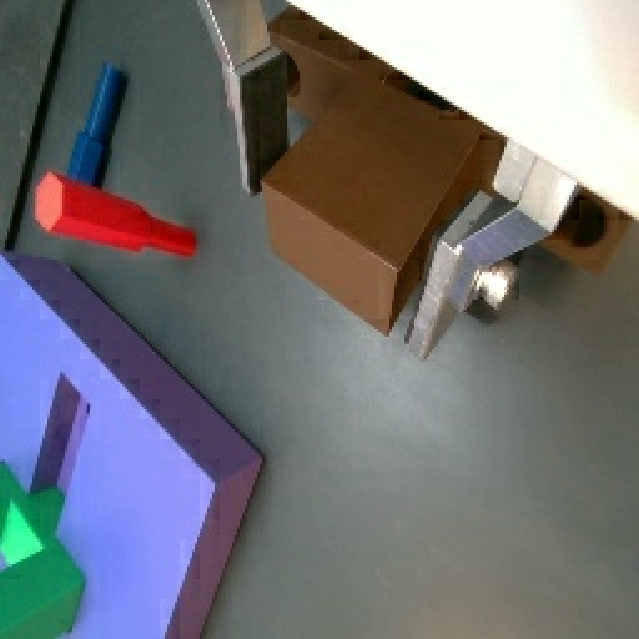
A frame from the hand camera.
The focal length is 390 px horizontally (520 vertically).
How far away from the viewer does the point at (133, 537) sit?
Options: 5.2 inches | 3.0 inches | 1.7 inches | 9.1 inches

9.1 inches

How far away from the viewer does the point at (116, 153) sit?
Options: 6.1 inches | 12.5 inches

12.5 inches

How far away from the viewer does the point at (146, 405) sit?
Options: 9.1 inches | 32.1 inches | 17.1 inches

9.1 inches

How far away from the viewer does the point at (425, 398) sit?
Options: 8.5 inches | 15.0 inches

8.5 inches

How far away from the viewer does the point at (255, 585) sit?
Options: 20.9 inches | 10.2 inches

10.2 inches

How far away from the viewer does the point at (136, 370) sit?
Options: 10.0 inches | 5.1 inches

10.0 inches

